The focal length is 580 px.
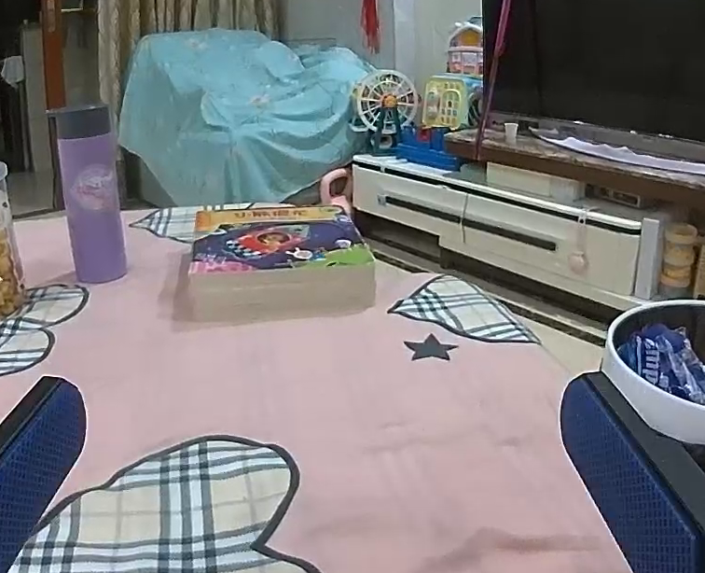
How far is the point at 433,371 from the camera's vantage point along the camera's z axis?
452mm

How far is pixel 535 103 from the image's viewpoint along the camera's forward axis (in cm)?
169.0

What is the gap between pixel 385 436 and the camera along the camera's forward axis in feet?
1.240

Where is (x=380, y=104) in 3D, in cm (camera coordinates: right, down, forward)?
(11.2, -68.3, 210.3)

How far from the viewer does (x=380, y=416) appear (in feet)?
1.305

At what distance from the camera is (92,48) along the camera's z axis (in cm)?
250.6

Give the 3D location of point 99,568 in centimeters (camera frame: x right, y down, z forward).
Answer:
(-12.8, 15.2, 25.5)

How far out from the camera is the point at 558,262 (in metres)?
1.579

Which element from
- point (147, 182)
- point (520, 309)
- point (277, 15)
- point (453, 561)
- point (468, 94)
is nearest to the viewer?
point (453, 561)

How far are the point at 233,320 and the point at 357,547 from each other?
0.288m

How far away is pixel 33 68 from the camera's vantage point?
125.28 inches

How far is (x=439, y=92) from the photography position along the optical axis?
1995 millimetres

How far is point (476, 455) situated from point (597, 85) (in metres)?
1.494

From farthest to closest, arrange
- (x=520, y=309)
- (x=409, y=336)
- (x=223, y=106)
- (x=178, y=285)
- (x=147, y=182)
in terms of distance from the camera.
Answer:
(x=147, y=182) → (x=223, y=106) → (x=520, y=309) → (x=178, y=285) → (x=409, y=336)

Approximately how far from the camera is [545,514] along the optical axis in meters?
0.300

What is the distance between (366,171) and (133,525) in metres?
1.926

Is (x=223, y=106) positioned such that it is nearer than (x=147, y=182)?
Yes

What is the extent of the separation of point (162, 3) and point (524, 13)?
5.927 feet

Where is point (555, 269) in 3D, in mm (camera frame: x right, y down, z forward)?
(584, -39, 1590)

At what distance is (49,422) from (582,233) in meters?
1.570

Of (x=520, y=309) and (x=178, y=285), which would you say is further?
(x=520, y=309)

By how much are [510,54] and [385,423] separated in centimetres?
159.8

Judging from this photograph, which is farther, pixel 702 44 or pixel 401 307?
pixel 702 44
